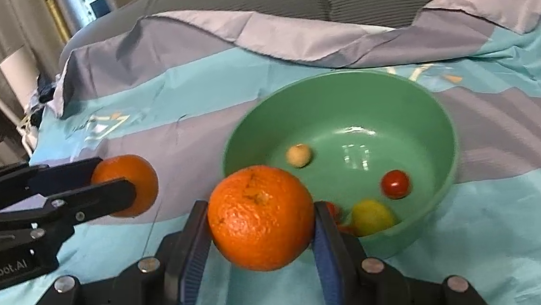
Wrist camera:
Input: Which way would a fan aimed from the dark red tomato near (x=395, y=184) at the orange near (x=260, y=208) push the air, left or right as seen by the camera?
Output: left
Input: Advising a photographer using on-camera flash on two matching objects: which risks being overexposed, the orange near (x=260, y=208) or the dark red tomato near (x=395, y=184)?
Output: the orange
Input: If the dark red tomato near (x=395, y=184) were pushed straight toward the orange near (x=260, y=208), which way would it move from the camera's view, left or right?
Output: left
